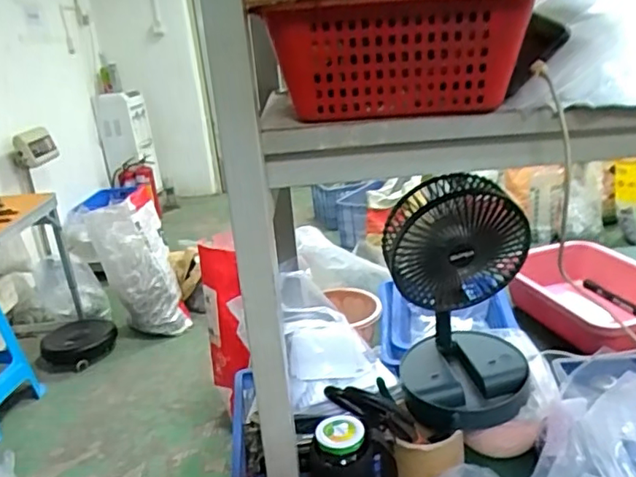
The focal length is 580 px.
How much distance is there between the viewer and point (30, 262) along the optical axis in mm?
2504

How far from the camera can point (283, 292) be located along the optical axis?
0.780m

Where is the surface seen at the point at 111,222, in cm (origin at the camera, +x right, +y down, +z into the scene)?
(-76.6, -6.1, 213.3)

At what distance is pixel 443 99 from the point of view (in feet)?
1.541

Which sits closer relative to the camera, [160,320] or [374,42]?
[374,42]

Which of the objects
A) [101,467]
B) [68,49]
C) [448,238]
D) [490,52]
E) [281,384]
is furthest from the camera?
[68,49]

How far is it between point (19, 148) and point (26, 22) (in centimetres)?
57.4

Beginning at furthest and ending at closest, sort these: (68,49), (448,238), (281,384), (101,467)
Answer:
(68,49), (101,467), (448,238), (281,384)

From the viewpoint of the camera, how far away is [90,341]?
7.611 ft

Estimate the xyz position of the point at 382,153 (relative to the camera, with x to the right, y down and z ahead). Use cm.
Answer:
(5.4, -7.1, 48.0)

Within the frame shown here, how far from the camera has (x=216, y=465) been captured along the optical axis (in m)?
1.744

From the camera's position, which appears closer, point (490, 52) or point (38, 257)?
point (490, 52)

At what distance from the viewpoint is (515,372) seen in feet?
2.367

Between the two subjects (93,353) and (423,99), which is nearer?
(423,99)

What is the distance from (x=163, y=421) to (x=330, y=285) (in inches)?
44.58

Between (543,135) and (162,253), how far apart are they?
82.58 inches

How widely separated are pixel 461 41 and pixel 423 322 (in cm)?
64.9

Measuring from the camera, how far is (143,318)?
7.686 ft

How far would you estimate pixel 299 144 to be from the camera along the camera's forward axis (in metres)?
0.474

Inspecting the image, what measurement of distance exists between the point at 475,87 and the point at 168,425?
68.74 inches

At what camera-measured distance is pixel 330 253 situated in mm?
1050

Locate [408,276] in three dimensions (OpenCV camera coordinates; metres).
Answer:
(0.105, 0.044, 0.667)

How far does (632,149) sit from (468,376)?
0.373m
